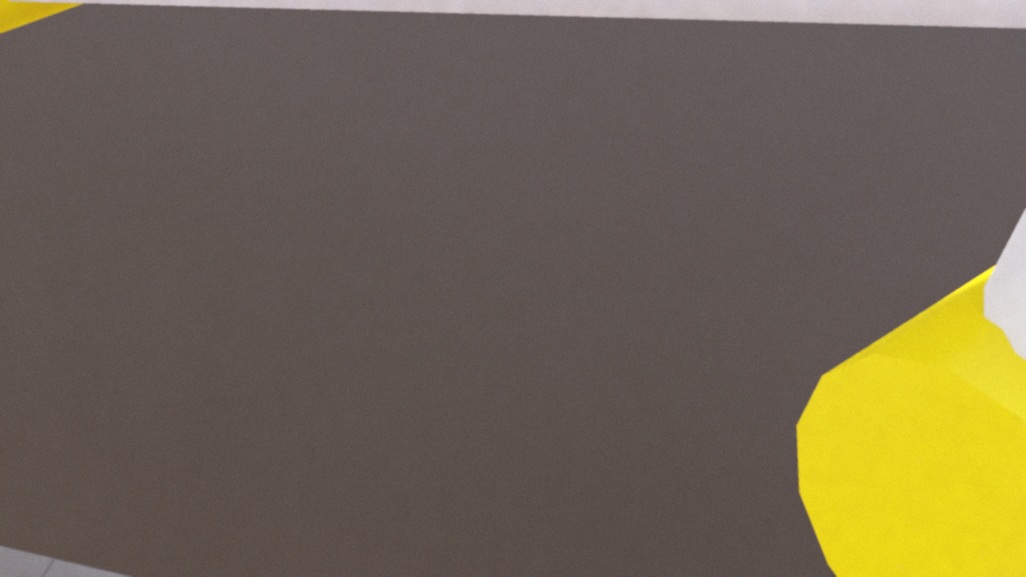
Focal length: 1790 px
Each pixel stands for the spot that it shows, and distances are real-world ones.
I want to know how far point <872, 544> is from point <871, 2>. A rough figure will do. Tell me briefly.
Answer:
About 4 inches, straight-line.
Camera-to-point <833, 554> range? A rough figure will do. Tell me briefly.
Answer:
Its depth is about 12 inches.
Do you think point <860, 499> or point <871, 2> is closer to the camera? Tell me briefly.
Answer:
The nearer one is point <871, 2>.
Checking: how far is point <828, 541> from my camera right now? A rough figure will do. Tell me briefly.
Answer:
12 inches from the camera.
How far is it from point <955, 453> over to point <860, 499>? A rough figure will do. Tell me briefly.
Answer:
Just about 1 inch.
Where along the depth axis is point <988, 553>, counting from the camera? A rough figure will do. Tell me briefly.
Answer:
It's roughly 11 inches from the lens.
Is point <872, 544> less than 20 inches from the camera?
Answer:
Yes.
